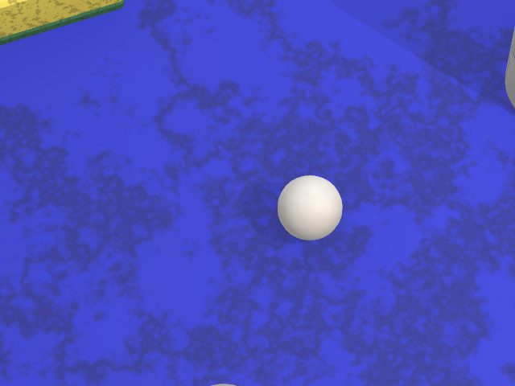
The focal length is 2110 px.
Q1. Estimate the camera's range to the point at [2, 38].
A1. About 108.7 cm.

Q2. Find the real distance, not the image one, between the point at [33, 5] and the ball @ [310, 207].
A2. About 18.0 cm.

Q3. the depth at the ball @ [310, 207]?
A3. About 101.5 cm.

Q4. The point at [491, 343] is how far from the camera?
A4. About 101.6 cm.

